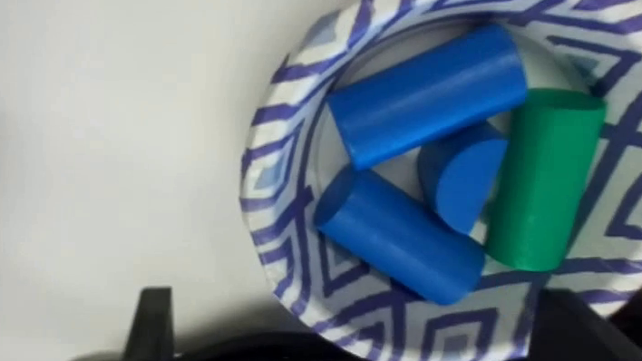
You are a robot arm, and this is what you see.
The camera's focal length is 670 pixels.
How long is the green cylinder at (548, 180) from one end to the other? 6.5 centimeters
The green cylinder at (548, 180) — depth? 23.3 centimeters
